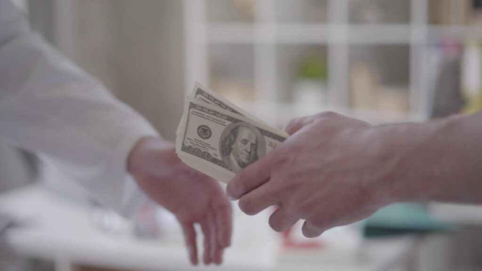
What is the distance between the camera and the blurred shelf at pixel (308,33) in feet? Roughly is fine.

11 feet

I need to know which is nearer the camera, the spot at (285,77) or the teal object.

the teal object

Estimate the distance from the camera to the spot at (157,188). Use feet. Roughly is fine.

4 feet

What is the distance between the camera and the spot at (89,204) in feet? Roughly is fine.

8 feet

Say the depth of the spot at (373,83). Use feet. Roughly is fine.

11 feet

